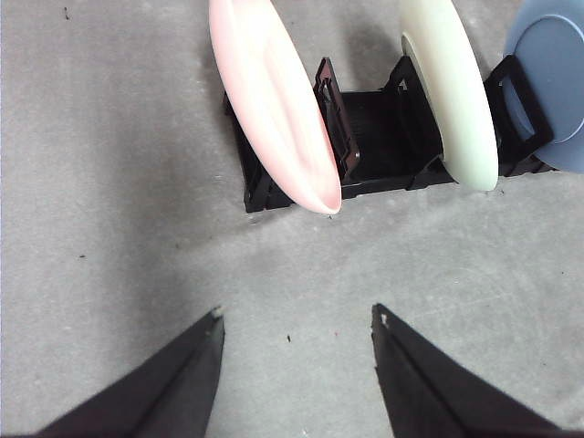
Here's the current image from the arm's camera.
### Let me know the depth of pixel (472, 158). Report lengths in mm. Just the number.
317

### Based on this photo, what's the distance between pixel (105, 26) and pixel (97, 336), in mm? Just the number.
302

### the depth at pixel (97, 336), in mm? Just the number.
317

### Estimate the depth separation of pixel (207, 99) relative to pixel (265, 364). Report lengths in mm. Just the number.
76

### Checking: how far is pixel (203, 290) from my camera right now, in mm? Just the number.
349

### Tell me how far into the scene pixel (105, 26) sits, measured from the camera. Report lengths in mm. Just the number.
416

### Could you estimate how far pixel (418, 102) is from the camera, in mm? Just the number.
385

